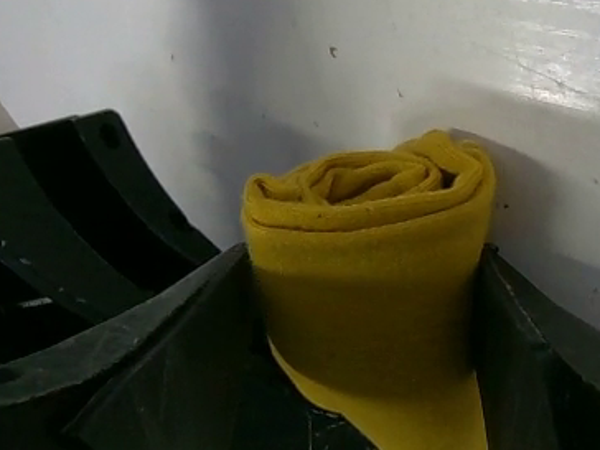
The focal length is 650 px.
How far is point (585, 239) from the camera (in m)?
0.129
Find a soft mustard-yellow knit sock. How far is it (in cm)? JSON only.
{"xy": [365, 239], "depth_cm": 11.9}
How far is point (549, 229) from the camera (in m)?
0.135
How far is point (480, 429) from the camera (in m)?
0.148
